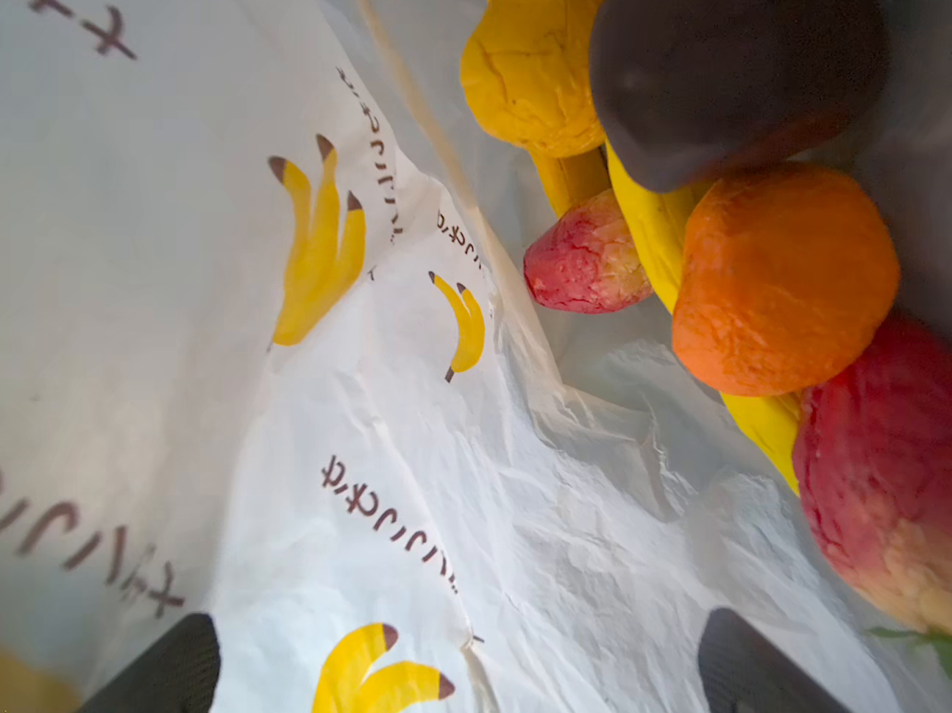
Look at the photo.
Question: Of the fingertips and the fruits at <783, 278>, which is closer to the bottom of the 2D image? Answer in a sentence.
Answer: The fingertips are closer to the bottom edge than the fruits at <783, 278>.

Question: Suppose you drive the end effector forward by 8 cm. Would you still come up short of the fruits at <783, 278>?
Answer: nope

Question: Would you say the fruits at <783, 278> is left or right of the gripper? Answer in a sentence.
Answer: Aligning the TCP with the fruits at <783, 278> requires a shift to the right.

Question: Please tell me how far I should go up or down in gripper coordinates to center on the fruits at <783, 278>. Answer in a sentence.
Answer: In the end effector's frame, the vertical correction needed to align with the fruits at <783, 278> is 5.0 cm up.

